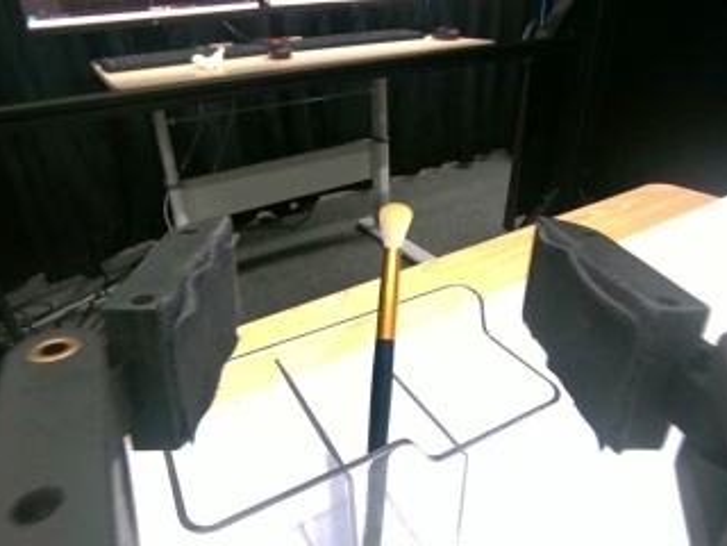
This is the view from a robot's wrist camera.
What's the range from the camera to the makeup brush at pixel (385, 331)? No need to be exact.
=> 0.2 m.
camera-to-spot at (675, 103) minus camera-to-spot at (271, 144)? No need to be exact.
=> -0.7 m.
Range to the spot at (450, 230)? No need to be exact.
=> 2.0 m.
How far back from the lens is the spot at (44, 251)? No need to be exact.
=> 1.8 m.
